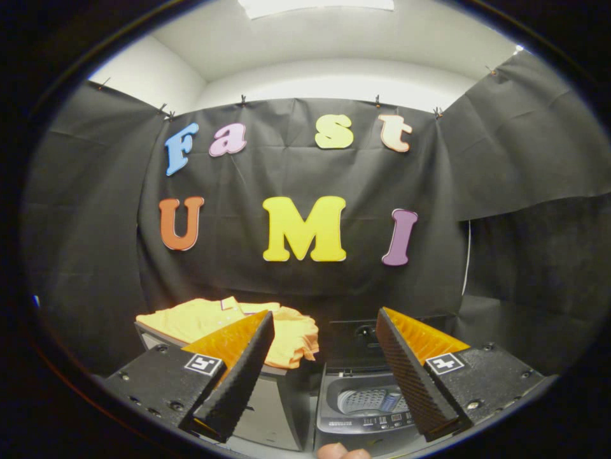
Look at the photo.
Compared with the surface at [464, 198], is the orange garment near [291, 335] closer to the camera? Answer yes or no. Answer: Yes.
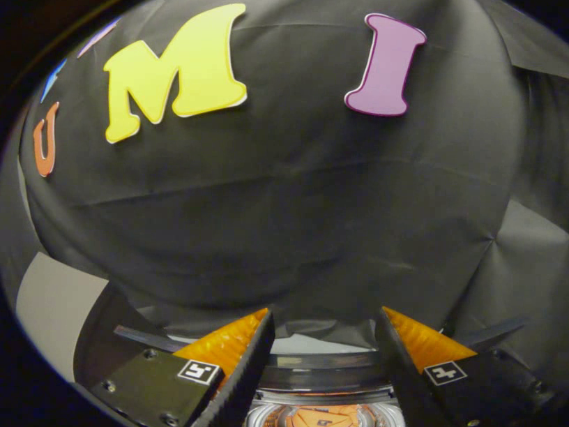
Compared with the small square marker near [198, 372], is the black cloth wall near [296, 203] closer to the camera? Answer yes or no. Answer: No.
